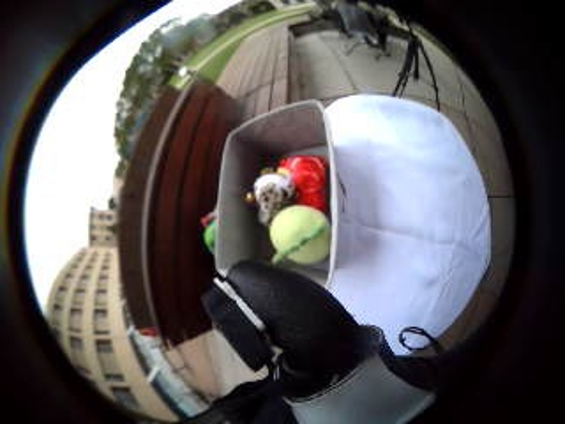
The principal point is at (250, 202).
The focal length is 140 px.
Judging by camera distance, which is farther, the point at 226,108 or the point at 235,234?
the point at 226,108

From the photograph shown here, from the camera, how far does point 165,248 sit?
2.638 feet

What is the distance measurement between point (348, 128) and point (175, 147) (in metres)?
0.987

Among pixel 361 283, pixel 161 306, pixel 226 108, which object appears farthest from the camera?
pixel 226 108

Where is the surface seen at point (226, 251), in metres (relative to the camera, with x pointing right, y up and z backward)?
(-0.059, -0.120, -0.322)

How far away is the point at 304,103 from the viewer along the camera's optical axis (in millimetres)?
211

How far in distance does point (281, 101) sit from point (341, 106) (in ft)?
2.272

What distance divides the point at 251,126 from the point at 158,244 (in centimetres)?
90.9

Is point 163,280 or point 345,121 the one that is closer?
point 345,121

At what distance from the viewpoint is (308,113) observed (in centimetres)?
23.3

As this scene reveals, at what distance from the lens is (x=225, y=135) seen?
3.592 feet

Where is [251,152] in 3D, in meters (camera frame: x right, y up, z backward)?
(0.002, 0.148, -0.389)

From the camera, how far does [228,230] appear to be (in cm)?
33.2

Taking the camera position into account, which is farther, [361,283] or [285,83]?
[285,83]

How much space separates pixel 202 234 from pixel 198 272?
31.0cm

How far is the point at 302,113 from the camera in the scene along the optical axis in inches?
9.31

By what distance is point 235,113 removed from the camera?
1.107 metres

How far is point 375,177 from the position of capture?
9.97 inches

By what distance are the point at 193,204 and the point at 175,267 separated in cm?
47.9

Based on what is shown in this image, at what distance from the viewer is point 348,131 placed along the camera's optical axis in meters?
0.301

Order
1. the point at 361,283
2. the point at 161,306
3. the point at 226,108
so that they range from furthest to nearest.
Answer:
the point at 226,108 > the point at 161,306 > the point at 361,283

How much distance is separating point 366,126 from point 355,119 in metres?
0.038

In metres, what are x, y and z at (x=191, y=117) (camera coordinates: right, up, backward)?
(-0.458, 0.661, -0.895)
